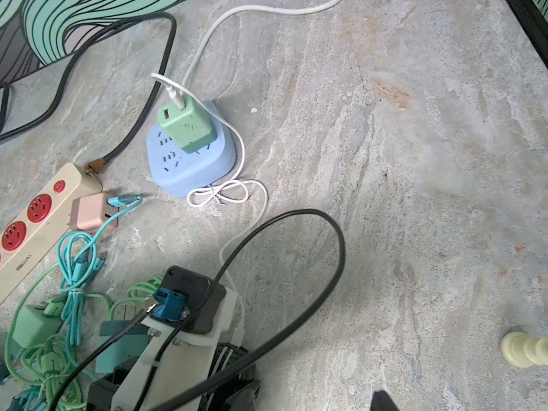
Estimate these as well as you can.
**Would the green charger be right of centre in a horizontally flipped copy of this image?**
yes

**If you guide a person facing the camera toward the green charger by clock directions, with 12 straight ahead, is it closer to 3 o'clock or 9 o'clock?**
3 o'clock

